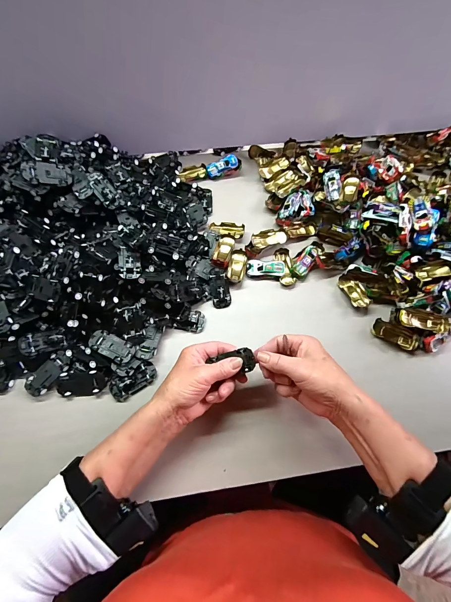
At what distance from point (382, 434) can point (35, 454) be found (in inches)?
16.24

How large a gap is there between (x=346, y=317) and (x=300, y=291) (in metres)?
0.081

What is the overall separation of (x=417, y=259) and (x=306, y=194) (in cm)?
21.5

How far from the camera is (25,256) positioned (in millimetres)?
425

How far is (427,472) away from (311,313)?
237mm

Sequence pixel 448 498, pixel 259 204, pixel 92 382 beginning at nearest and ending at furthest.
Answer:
pixel 448 498
pixel 92 382
pixel 259 204

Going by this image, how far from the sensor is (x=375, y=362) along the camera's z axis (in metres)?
0.418

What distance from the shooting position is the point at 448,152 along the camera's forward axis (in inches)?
23.36

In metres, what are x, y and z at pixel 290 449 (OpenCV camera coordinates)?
(0.082, 0.187, 0.363)

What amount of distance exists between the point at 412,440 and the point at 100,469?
321 millimetres

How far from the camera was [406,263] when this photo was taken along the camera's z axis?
0.448 metres

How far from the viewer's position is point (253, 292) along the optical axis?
0.473 m

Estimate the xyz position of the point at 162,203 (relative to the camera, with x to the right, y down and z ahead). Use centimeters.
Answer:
(-11.2, -17.3, 51.1)

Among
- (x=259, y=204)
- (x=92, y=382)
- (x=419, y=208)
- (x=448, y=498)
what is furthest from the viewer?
(x=259, y=204)

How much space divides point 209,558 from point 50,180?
0.512 metres

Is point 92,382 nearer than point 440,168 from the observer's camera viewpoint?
Yes

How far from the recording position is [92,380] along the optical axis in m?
0.394

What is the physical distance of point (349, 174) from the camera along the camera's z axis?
50.4cm

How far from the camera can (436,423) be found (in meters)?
0.397

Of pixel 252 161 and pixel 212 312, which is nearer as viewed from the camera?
pixel 212 312

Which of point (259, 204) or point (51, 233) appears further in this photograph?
point (259, 204)

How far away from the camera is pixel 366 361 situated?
410 millimetres

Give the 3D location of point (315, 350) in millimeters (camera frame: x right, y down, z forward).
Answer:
(105, 57, 334)
